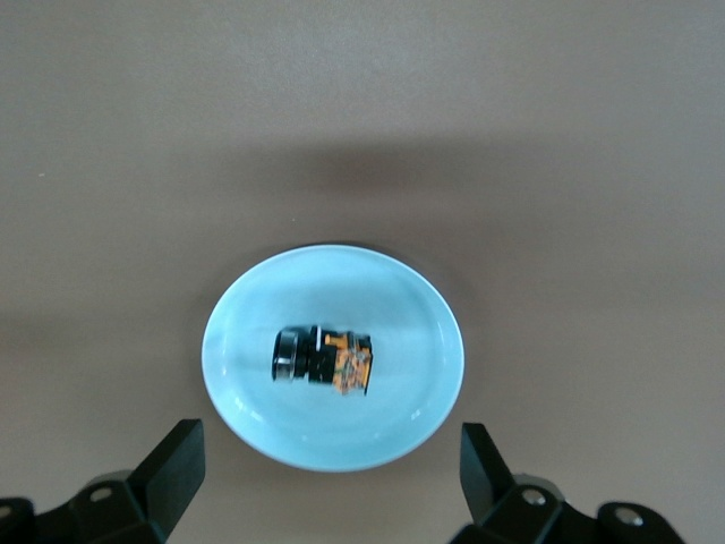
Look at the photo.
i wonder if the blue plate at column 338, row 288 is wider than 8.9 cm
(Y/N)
Y.

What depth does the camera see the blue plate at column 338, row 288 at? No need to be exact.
30 cm, roughly.

